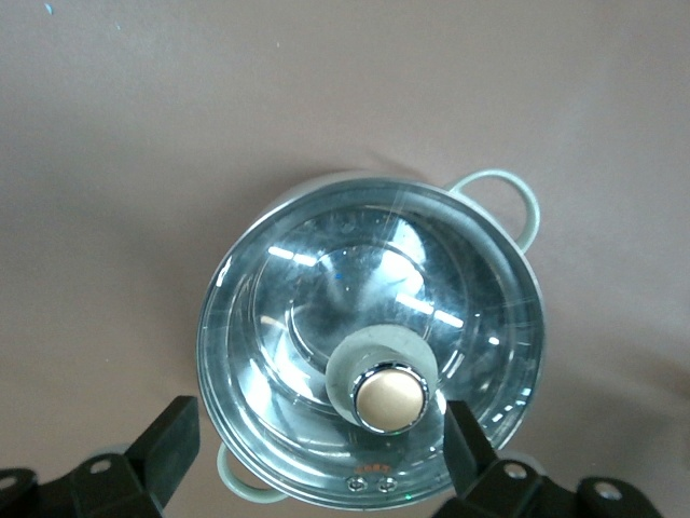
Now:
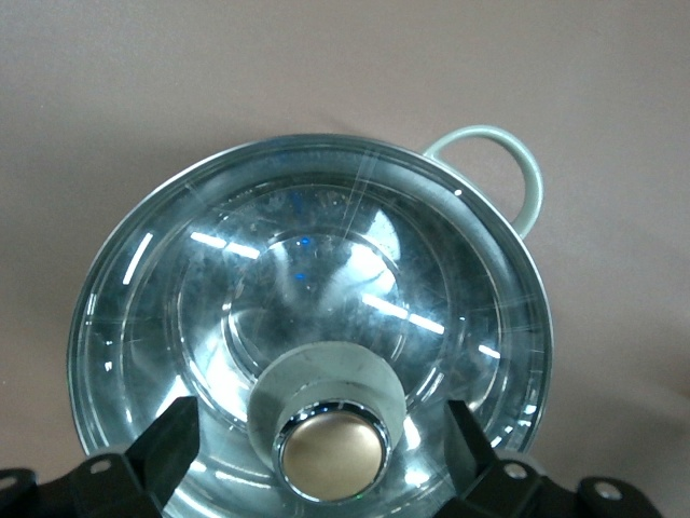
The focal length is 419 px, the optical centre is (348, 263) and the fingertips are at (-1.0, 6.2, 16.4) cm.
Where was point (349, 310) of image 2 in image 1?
[387, 304]
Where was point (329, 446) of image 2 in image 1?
[387, 392]
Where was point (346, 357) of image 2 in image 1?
[396, 335]
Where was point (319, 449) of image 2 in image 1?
[381, 395]
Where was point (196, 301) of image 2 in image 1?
[268, 301]
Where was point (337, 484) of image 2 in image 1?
[394, 418]
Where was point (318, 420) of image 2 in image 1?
[379, 376]
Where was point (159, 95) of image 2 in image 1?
[238, 134]
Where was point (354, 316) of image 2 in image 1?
[391, 309]
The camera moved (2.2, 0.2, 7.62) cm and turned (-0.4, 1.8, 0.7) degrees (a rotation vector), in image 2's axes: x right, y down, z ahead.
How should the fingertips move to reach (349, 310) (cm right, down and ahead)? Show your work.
Match in image 1: (387, 304)
Lens distortion: small
Without the rotation = (387, 304) rotated by (0.4, -1.8, -0.7) degrees = (374, 301)
Parallax in x = 374 - 349 = 25 px
Pixels from centre = 374 - 348 = 26 px
Depth = (focal length * move right - pixels from centre * move ahead) / parallax = (419 * 2.2 - 26 * 7.62) / 25 = (921.8 - 198.12) / 25 = 723.68 / 25 = 28.9 cm
Right of the camera = (x - centre x) * depth / focal length = (349 - 348) * 28.9 / 419 = 0.1 cm
Down from the camera = (y - centre y) * depth / focal length = (310 - 263) * 28.9 / 419 = 3.2 cm
From the fingertips = (right, down, depth) - fingertips = (0.1, 3.2, 28.9) - (-1.0, 6.2, 16.4) = (1.1, -3.0, 12.5) cm
Between the fingers? no
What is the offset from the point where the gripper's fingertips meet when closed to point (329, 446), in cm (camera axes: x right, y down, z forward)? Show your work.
Match in image 1: (387, 392)
Lens distortion: small
Without the rotation = (387, 392) rotated by (0.4, -1.8, -0.7) degrees = (375, 388)
Parallax in y = 388 - 446 = -58 px
Pixels from centre = 388 - 263 = 125 px
Depth = (focal length * move down - pixels from centre * move ahead) / parallax = (419 * 0.2 - 125 * 7.62) / (-58) = (83.8 - 952.5) / (-58) = -868.7 / (-58) = 15.0 cm
Right of the camera = (x - centre x) * depth / focal length = (329 - 348) * 15.0 / 419 = -0.7 cm
Down from the camera = (y - centre y) * depth / focal length = (446 - 263) * 15.0 / 419 = 6.6 cm
From the fingertips = (right, down, depth) - fingertips = (-0.7, 6.6, 15.0) - (-1.0, 6.2, 16.4) = (0.3, 0.4, -1.4) cm
Between the fingers? yes
